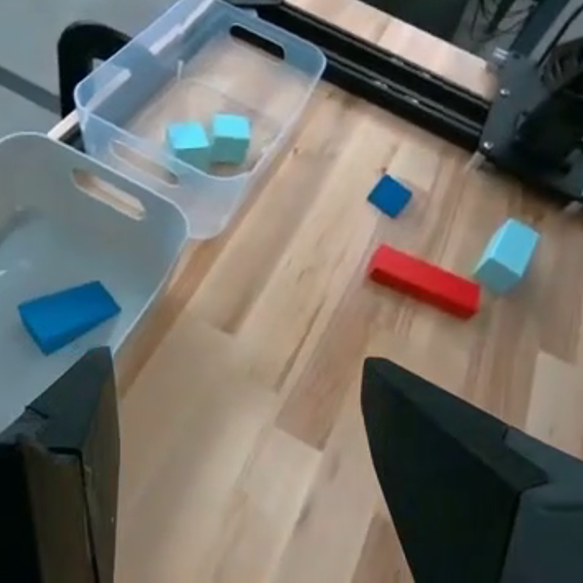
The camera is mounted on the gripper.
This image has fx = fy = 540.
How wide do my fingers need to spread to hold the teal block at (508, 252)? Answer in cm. 3.6 centimeters
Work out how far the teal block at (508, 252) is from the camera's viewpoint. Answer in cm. 44.6 centimeters
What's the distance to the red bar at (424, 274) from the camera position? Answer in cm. 43.5 centimeters
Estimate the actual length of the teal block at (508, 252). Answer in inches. 2.7 inches
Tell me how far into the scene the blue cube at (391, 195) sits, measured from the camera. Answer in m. 0.481 meters
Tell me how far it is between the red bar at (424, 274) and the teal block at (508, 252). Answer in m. 0.078 meters
